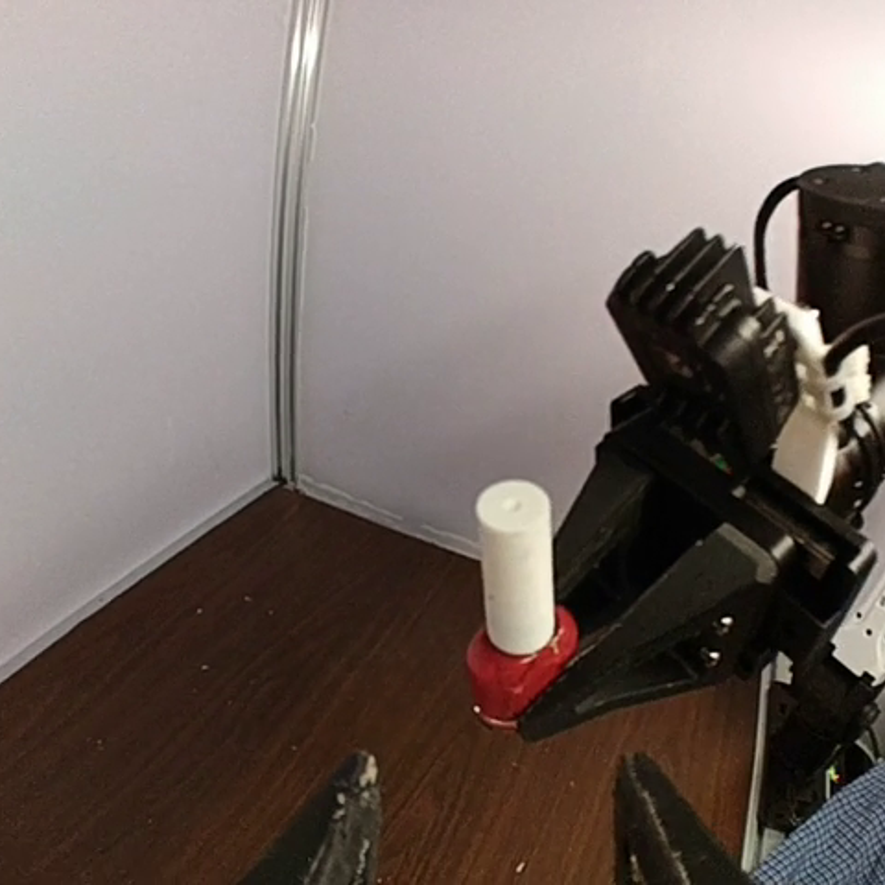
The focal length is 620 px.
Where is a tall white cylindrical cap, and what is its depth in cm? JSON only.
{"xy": [515, 506], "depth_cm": 12.5}
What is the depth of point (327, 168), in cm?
72.0
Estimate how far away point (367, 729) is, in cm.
53.3
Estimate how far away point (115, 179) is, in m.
0.504
